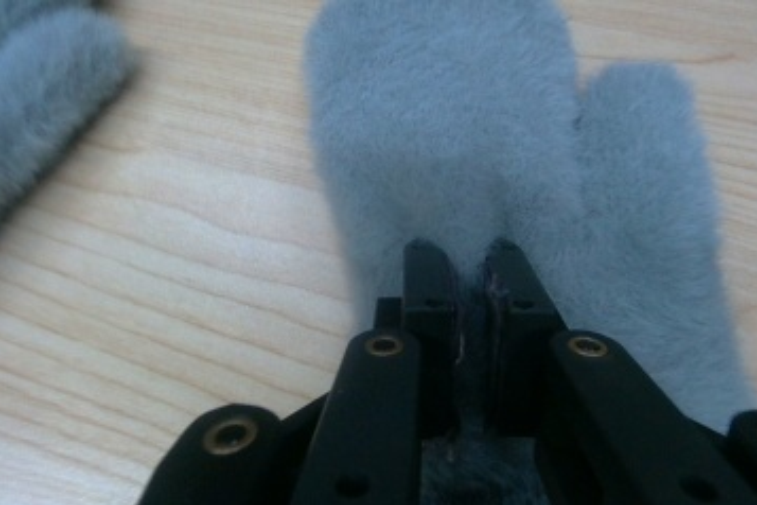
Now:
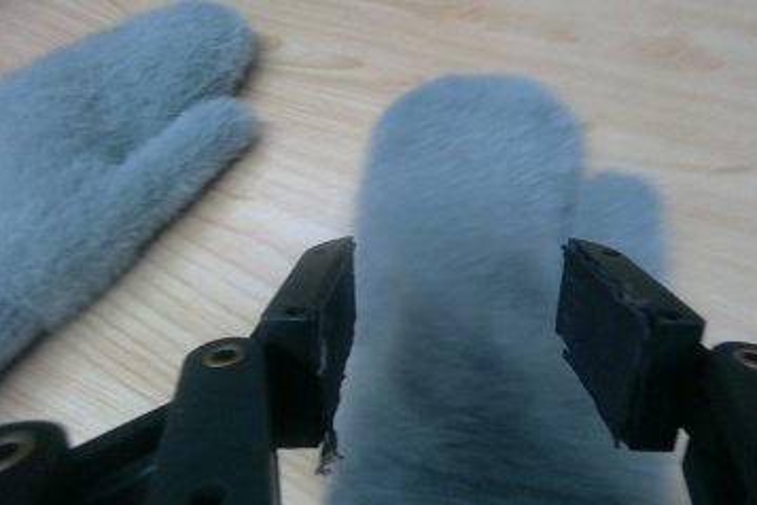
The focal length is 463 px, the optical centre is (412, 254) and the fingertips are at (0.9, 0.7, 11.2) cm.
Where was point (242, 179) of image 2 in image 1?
[125, 125]
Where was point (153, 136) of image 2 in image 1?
out of view
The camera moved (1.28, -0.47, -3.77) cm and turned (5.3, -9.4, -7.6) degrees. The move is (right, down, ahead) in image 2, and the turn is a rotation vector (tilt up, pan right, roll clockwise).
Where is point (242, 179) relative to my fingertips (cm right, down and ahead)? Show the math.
Same point in image 1: (125, 125)
Lens distortion: small
Corrected for the turn = (125, 125) rotated by (-5.3, 9.4, 7.6) degrees = (241, 150)
Disparity in y = 150 - 179 = -29 px
Pixels from centre = 150 - 254 = -104 px
Depth = (focal length * move down - pixels from centre * move ahead) / disparity = (463 * (-0.47) - (-104) * (-3.77)) / (-29) = (-217.61 - 392.08) / (-29) = -609.69 / (-29) = 21.0 cm
Right of the camera = (x - centre x) * depth / focal length = (242 - 412) * 21.0 / 463 = -7.7 cm
Down from the camera = (y - centre y) * depth / focal length = (179 - 254) * 21.0 / 463 = -3.4 cm
From the fingertips = (right, down, depth) - fingertips = (-7.7, -3.4, 21.0) - (0.9, 0.7, 11.2) = (-8.6, -4.1, 9.8) cm
Would closing now pinch that exact spot? no
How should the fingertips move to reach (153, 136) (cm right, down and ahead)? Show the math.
Same point in image 1: out of view, so can't triangulate
Depth ≈ 19.0 cm
Right of the camera = (x - centre x) * depth / focal length = (153 - 412) * 19.0 / 463 = -10.6 cm
Down from the camera = (y - centre y) * depth / focal length = (136 - 254) * 19.0 / 463 = -4.8 cm
From the fingertips = (right, down, depth) - fingertips = (-10.6, -4.8, 19.0) - (0.9, 0.7, 11.2) = (-11.5, -5.5, 7.8) cm
Would closing now pinch that exact spot? no
